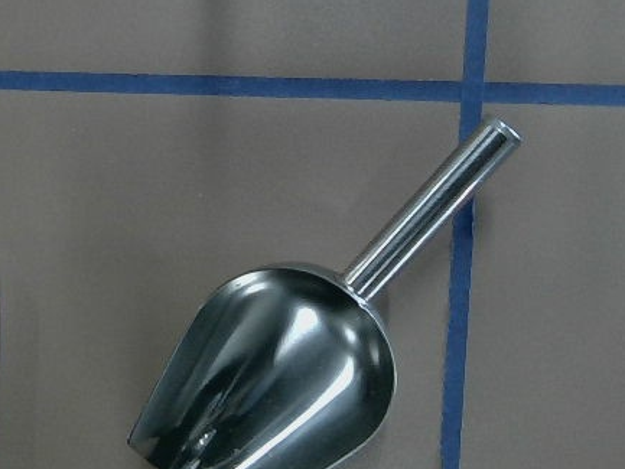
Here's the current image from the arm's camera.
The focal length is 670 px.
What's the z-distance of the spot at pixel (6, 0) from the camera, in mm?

342

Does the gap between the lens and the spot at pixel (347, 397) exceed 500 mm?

no

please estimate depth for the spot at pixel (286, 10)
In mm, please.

336

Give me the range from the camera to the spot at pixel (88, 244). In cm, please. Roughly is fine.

35

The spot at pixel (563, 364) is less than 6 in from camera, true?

no

